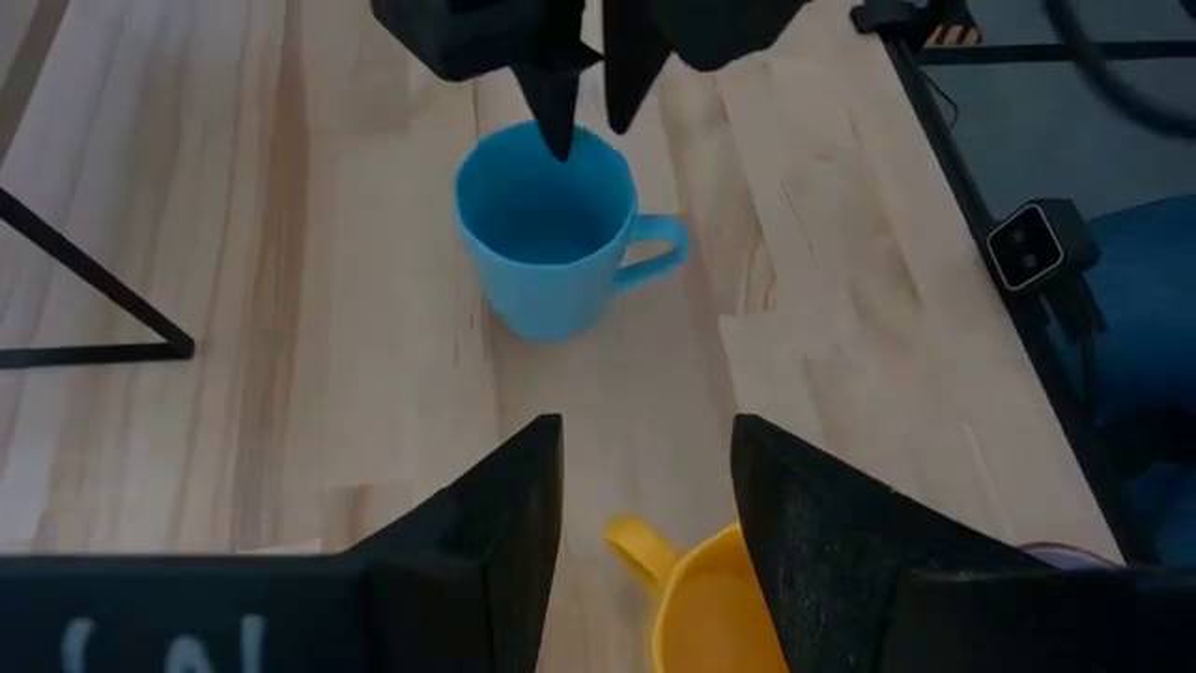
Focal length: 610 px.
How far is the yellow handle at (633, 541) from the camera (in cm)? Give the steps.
True size ≈ 3.3 cm
Edges: (611, 519), (668, 576)
Size in the image = √((668 − 611)² + (576 − 519)²) = 81 px
Distance from the camera = focal length × true size ÷ size in the image = 610 × 3.3 ÷ 81 = 24.9 cm
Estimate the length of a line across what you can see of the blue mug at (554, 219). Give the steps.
True size ≈ 9.0 cm
Edges: (478, 272), (629, 169)
Size in the image = √((629 − 478)² + (272 − 169)²) = 183 px
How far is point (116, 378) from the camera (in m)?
0.335
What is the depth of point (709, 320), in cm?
37.7
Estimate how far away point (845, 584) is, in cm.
6.8
